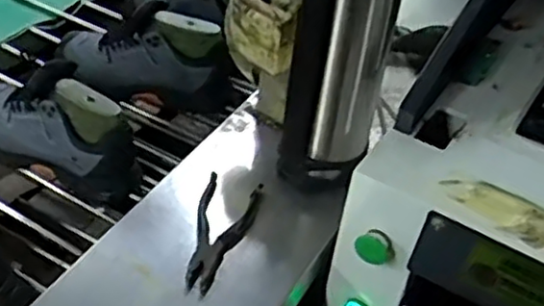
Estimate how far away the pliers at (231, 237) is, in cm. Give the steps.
Opposite edges: (262, 185), (187, 293)
Real size across the line of sight ≈ 16.4 cm
Apparent size = √((262 − 187)² + (293 − 185)²) = 131 px
Focal length ≈ 690 px
Depth = focal length × real size ÷ apparent size = 690 × 16.4 ÷ 131 = 86.4 cm
